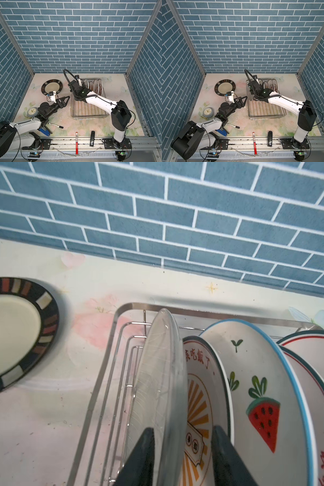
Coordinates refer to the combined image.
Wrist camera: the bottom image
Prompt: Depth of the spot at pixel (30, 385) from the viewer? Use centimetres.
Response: 30.5 cm.

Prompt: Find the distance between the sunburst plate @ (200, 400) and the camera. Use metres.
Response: 0.179 m.

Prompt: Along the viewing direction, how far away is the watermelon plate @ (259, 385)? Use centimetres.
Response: 14.5 cm.

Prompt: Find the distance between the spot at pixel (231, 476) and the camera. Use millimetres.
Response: 57 mm.

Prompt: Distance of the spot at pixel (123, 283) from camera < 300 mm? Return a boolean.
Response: False

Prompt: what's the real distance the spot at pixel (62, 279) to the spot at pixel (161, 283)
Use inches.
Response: 8.5 in.

